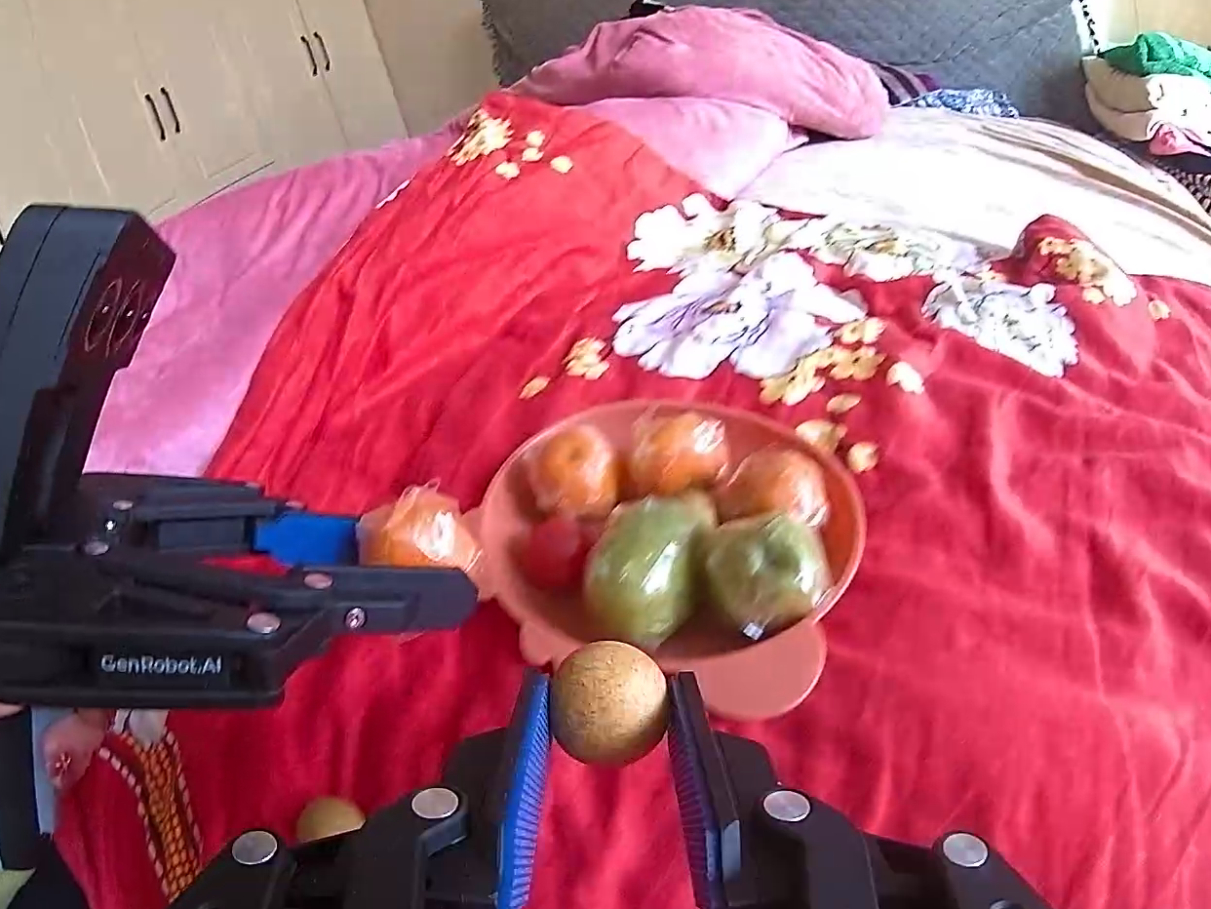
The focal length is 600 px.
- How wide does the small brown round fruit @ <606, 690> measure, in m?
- 0.023 metres
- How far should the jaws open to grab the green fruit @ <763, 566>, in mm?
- 40 millimetres
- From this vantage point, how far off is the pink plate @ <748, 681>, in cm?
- 18.1 centimetres
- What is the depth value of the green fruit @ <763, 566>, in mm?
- 184 millimetres
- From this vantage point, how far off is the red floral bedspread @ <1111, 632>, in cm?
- 15.6 centimetres
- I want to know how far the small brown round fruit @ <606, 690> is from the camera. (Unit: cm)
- 11.2 centimetres
